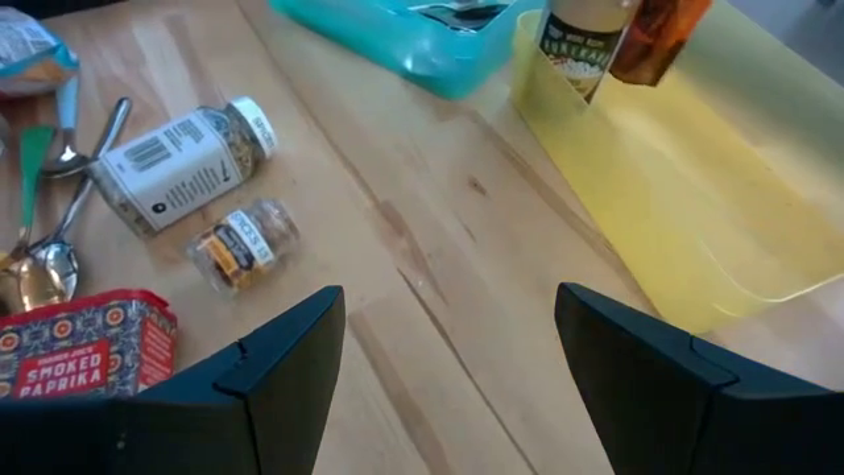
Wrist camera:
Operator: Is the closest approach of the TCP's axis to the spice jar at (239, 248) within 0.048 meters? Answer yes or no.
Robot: no
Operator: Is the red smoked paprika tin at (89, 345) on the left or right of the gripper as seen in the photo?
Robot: left
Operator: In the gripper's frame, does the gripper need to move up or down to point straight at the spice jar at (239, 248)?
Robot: down
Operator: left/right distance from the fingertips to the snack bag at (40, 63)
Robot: left: 28.3 centimeters
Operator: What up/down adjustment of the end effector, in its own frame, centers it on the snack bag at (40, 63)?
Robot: up: 6.3 centimeters
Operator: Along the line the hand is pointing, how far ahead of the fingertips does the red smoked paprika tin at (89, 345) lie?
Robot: 6.7 centimeters
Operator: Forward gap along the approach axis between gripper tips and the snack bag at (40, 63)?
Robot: 23.1 centimeters
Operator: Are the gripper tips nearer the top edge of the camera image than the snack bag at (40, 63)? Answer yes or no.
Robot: no
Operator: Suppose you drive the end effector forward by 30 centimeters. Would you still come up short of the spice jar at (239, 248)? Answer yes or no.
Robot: no
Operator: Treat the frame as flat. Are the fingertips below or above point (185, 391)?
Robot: above
